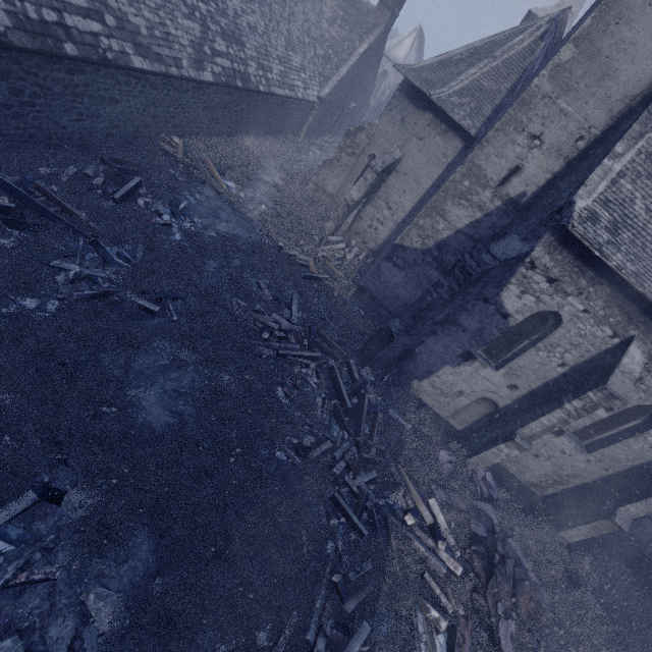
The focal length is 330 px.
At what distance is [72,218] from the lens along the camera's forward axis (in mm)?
8539

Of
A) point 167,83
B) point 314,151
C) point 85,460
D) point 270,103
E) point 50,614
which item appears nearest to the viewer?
point 50,614

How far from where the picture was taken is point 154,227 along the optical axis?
9.70 meters

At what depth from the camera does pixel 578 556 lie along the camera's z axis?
1135 centimetres

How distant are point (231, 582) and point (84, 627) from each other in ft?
6.75

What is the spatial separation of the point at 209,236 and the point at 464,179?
8830 mm

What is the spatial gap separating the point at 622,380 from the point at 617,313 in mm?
1816

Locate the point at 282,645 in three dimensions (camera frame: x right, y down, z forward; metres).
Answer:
(-0.71, 5.24, 5.35)

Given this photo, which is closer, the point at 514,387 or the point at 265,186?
the point at 514,387

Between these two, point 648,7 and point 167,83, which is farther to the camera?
point 167,83

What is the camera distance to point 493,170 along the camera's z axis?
33.7 ft

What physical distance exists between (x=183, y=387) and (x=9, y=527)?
137 inches

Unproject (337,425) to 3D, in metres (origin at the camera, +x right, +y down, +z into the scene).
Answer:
(0.34, 2.85, 9.37)

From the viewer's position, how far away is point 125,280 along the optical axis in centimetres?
816

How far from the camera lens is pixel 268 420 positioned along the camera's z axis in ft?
26.1

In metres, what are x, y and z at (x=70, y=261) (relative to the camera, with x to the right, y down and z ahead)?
(-6.22, -1.58, 7.95)

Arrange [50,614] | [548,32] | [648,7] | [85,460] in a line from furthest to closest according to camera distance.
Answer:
[548,32] > [648,7] > [85,460] > [50,614]

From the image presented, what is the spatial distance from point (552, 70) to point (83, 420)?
13871mm

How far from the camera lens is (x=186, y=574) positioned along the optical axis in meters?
5.39

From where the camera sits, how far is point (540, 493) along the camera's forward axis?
1279 cm

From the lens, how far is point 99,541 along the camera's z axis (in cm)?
514

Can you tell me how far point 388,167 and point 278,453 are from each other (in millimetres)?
12736

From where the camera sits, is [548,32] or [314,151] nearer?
[548,32]
